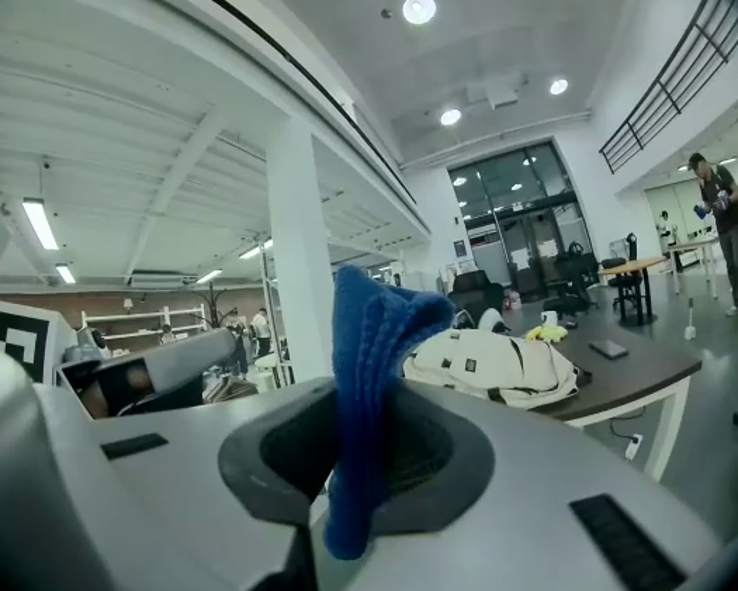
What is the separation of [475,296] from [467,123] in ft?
19.303

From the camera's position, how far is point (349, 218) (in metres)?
3.775

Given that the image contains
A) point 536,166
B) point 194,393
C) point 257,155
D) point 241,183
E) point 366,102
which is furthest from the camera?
point 536,166

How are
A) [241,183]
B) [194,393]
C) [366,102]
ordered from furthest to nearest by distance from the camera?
[366,102], [241,183], [194,393]

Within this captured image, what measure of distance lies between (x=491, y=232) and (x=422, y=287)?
254.3 cm

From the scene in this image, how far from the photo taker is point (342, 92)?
9.625ft

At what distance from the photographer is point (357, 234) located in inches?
187.66

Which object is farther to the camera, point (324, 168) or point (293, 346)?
point (324, 168)

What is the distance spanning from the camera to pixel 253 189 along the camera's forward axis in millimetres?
2108

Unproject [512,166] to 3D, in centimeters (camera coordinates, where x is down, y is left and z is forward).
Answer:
(-364.8, -427.1, 484.5)

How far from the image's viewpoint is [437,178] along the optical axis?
5.606 m

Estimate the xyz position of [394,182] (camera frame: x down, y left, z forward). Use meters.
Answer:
(-1.657, -0.385, 2.828)

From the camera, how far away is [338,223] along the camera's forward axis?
151.86 inches

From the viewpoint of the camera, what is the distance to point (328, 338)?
1079mm

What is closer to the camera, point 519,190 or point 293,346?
point 293,346

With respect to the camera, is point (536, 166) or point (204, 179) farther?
point (536, 166)

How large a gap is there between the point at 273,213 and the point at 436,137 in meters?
6.421

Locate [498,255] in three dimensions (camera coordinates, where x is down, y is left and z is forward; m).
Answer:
(-1.051, -3.629, 5.341)

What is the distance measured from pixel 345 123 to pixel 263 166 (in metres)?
0.950

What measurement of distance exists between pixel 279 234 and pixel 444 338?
0.997 m

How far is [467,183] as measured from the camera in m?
5.512

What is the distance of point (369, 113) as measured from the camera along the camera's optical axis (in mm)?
3589

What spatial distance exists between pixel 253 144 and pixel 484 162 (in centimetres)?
646.7
